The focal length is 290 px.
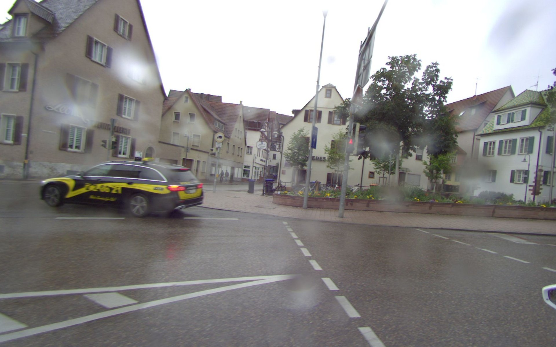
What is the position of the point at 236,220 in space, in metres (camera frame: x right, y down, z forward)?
(-1.22, 1.20, 7.98)

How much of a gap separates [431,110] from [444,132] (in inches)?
74.2

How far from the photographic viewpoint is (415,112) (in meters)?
14.6

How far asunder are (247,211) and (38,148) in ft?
53.0

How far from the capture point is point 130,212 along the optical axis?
812cm

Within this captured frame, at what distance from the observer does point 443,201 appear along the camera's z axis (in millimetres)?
11603

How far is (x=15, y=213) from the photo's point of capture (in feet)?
22.8

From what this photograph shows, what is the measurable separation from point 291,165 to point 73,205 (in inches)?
919

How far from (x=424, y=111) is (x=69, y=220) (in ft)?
48.0

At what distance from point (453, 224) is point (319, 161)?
21.0m

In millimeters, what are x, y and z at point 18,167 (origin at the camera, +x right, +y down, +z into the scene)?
(-16023, -494, 17482)

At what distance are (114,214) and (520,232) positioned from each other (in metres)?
11.6

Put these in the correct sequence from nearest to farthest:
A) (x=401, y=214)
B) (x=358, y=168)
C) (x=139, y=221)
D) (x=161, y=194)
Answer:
(x=139, y=221) < (x=161, y=194) < (x=401, y=214) < (x=358, y=168)

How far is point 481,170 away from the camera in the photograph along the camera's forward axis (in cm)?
3443

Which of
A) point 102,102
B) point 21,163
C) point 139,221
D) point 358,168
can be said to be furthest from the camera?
point 358,168

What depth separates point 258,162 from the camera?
59.6m

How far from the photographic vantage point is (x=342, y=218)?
383 inches

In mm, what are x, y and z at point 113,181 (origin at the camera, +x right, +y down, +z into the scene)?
(-4593, 159, 7833)

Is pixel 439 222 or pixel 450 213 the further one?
pixel 450 213

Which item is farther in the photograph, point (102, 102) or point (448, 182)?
point (448, 182)

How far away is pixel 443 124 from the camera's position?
13.1 meters

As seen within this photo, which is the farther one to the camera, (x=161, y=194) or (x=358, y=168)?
(x=358, y=168)

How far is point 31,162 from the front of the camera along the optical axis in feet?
56.6
